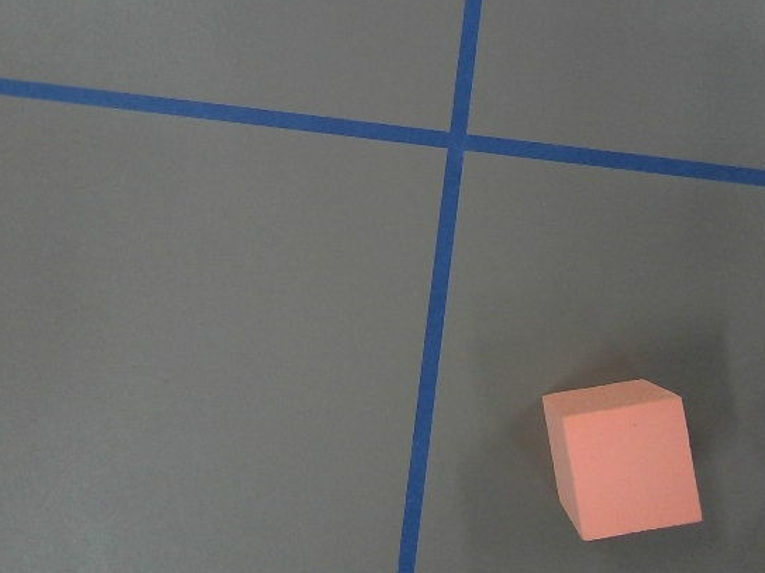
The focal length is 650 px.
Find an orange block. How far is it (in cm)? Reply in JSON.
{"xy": [622, 456], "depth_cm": 31.7}
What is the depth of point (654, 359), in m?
0.38
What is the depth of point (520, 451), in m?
0.38
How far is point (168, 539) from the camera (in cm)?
37.8
